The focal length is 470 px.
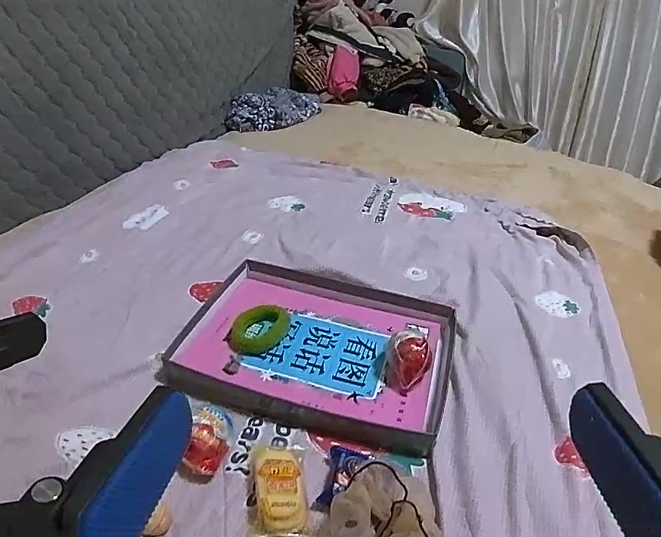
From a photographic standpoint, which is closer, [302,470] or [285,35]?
[302,470]

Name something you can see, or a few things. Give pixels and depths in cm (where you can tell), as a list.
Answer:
- crinkly yellow snack packet (280, 488): 35.5 cm
- fuzzy green ring (258, 326)

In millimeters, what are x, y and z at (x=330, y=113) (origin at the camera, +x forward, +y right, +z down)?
(1663, -9, -573)

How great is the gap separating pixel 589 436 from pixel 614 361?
572 millimetres

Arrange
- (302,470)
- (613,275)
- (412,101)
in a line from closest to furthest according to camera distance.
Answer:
(302,470), (613,275), (412,101)

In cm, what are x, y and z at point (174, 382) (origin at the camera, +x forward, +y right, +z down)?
(49.0, -17.6, 12.7)

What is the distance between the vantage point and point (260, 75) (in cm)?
157.8

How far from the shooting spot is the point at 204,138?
1.328 metres

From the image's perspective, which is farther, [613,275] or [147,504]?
[613,275]

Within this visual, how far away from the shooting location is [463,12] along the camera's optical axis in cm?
228.8

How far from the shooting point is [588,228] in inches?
38.29

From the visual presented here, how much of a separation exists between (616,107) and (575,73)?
33.0cm

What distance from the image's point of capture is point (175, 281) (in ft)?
2.119

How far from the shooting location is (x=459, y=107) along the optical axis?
2205mm

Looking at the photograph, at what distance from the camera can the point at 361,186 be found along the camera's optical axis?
994 mm

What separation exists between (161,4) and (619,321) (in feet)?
4.152

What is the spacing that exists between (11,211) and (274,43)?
1.243 meters

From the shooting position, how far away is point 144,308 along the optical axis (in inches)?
23.07
